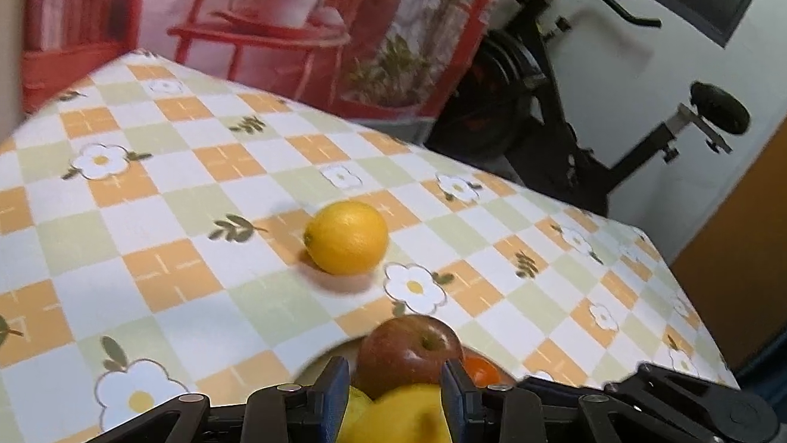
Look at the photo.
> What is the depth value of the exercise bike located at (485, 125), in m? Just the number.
1.445
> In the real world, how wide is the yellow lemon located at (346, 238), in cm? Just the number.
6.3
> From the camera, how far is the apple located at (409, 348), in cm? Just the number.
23.7
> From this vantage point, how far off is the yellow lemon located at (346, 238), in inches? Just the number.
12.3
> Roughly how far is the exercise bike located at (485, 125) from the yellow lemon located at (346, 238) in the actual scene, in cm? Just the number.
126.7
